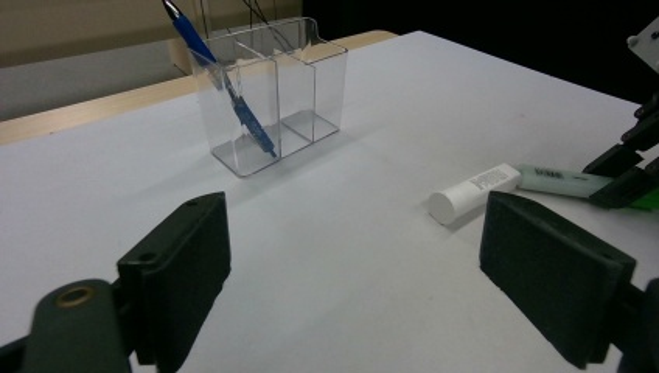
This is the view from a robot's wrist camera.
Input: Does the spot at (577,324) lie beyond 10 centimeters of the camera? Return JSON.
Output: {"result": false}
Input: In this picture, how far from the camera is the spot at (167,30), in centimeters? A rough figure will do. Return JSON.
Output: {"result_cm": 147}
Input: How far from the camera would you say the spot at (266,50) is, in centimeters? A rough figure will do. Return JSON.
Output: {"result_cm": 31}
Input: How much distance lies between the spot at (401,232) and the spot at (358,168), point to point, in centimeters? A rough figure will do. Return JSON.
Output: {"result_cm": 8}
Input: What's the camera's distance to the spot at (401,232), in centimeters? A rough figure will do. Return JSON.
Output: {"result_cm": 26}
